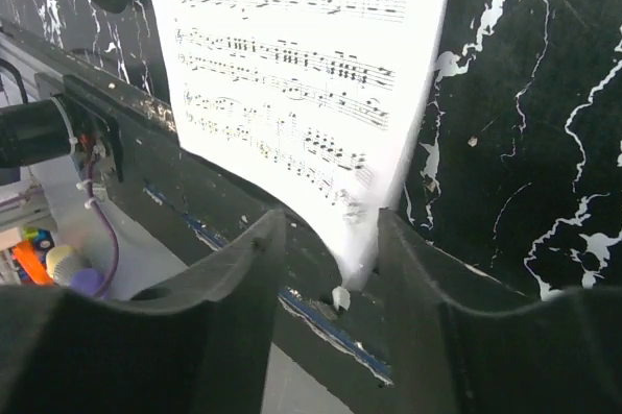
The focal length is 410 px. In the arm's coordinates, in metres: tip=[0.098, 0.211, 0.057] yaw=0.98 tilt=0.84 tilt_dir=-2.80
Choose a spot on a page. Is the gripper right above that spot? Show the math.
Page: at (300, 20)
Spot straight below the gripper: (400, 182)
Error right in the image ≈ -0.058 m
Error up in the image ≈ 0.066 m
Image right, in the arm's axes = (cos(yaw), sin(yaw)) = (cos(0.98), sin(0.98)) = (0.557, 0.830)
Image up, in the arm's axes = (-sin(yaw), cos(yaw)) = (-0.830, 0.557)
Move = error right × image right + error up × image up = -0.058 × (0.557, 0.830) + 0.066 × (-0.830, 0.557) = (-0.087, -0.011) m
Target = tip + move = (0.098, 0.211) + (-0.087, -0.011) = (0.011, 0.200) m
Distance to move = √((-0.087)² + (-0.011)²) = 0.088 m
Lined up (within 0.02 m)? 0.088 ≥ 0.02, so no
